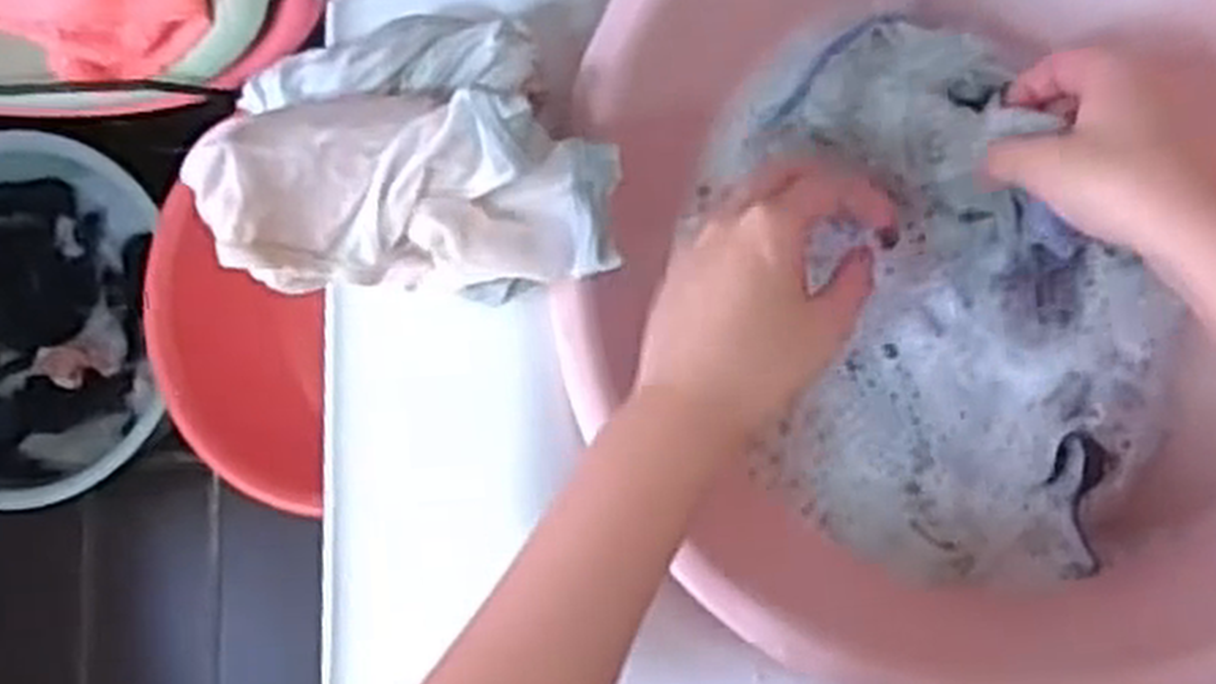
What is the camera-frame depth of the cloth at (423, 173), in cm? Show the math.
Edges: (181, 164), (617, 164)
True size across the line of sight ≈ 16.6 cm
Size in pixels = 617 − 181 = 436 px
Focal length ≈ 1260 px
Depth = focal length × true size / size in pixels = 1260 × 16.6 / 436 = 48.0 cm
